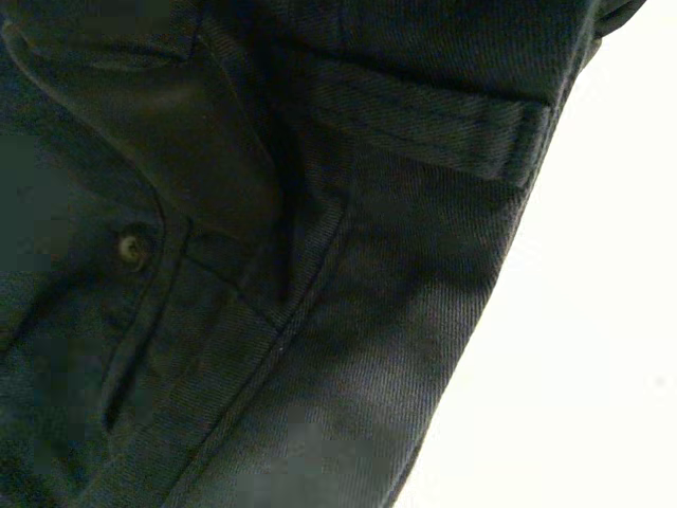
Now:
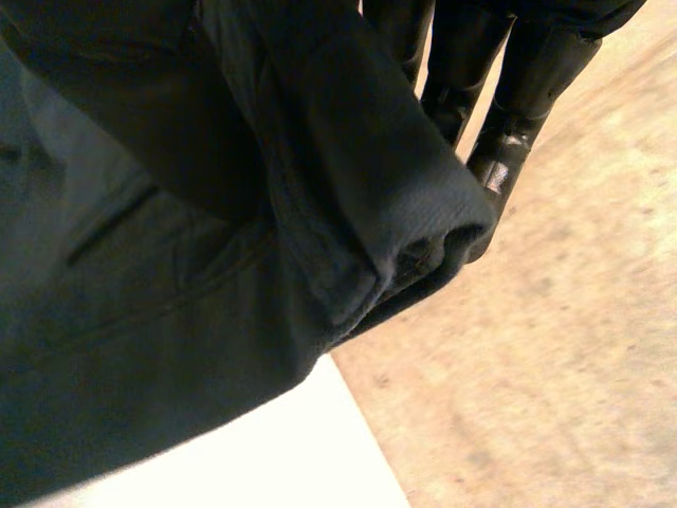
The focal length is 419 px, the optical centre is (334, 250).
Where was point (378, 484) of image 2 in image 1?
out of view
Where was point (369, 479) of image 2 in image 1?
out of view
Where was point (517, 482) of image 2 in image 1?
out of view
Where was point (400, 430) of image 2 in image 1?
out of view
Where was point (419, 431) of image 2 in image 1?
out of view
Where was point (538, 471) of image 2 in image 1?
out of view
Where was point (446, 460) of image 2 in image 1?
out of view
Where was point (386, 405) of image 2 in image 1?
out of view
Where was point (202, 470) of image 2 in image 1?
out of view
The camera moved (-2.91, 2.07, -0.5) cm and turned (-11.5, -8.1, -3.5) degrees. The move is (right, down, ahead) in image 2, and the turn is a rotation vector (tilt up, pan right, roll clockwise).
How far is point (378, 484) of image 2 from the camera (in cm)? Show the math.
Match in image 1: out of view, so can't triangulate
Depth by eye ≈ 69.6 cm
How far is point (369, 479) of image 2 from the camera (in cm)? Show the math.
Match in image 1: out of view, so can't triangulate
Depth by eye ≈ 68.2 cm
